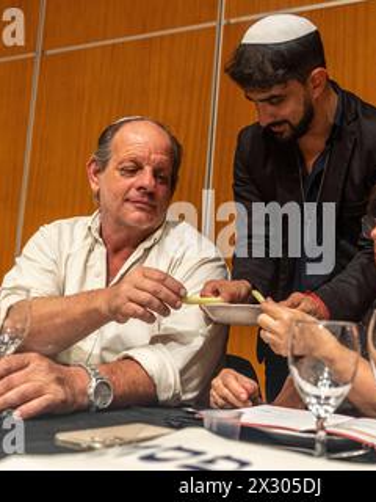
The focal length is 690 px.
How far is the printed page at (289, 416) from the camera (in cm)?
106.2
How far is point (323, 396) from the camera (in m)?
0.836
